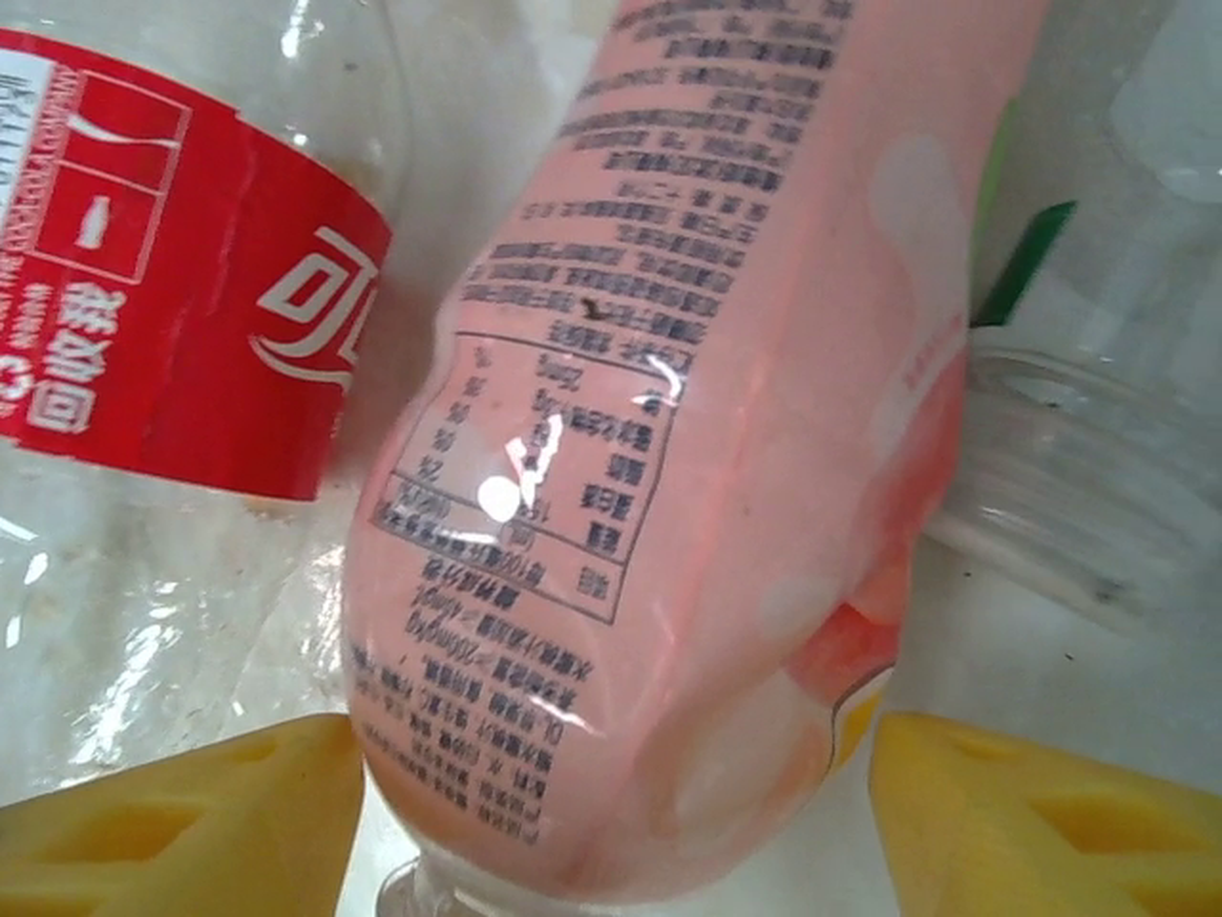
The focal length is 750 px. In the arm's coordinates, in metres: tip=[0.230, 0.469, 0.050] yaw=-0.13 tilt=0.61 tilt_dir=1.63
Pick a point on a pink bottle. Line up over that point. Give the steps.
Pink bottle: pixel (707, 478)
Where the gripper would land: (616, 750)
Gap right in the image ~ 0.012 m
Gap up in the image ~ 0.030 m
Image right, in the arm's axes = (cos(yaw), sin(yaw)) = (cos(-0.13), sin(-0.13)) = (0.992, -0.130)
Image up, in the arm's axes = (-sin(yaw), cos(yaw)) = (0.130, 0.992)
Move = gap right * image right + gap up * image up = 0.012 * (0.992, -0.130) + 0.030 * (0.130, 0.992) = (0.016, 0.028) m
Target = tip + move = (0.230, 0.469) + (0.016, 0.028) = (0.246, 0.497) m
Distance to move = sqrt(0.016**2 + 0.028**2) = 0.032 m
Lined up before the move (within 0.02 m)? 0.032 >= 0.02, so no
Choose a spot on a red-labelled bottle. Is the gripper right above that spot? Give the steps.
Red-labelled bottle: pixel (172, 344)
Where the gripper would land: (616, 750)
Gap right in the image ~ -0.051 m
Gap up in the image ~ 0.049 m
Image right, in the arm's axes = (cos(yaw), sin(yaw)) = (cos(-0.13), sin(-0.13)) = (0.992, -0.130)
Image up, in the arm's axes = (-sin(yaw), cos(yaw)) = (0.130, 0.992)
Move = gap right * image right + gap up * image up = -0.051 * (0.992, -0.130) + 0.049 * (0.130, 0.992) = (-0.044, 0.055) m
Target = tip + move = (0.230, 0.469) + (-0.044, 0.055) = (0.186, 0.524) m
Distance to move = sqrt((-0.044)**2 + 0.055**2) = 0.070 m
Lined up (within 0.02 m)? 0.070 >= 0.02, so no
